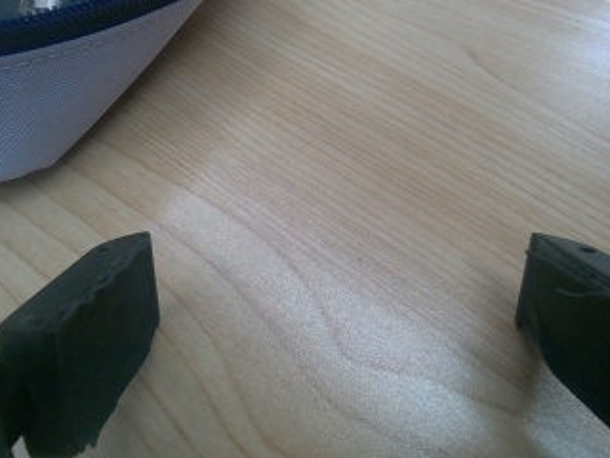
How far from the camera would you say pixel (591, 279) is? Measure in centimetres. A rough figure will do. 7 centimetres.
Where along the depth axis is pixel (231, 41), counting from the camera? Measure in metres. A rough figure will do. Depth: 0.15 metres.
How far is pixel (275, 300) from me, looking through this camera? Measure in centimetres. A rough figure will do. Maybe 10 centimetres.
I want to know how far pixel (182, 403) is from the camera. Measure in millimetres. I'd say 91 millimetres.
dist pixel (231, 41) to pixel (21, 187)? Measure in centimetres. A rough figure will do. It's about 8 centimetres.
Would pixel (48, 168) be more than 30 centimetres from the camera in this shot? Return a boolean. false
